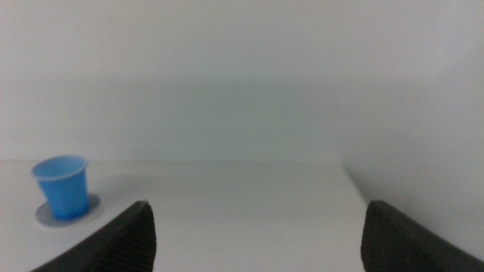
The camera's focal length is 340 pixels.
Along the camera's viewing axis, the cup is 49.6 cm out.
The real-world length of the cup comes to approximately 9.2 cm.
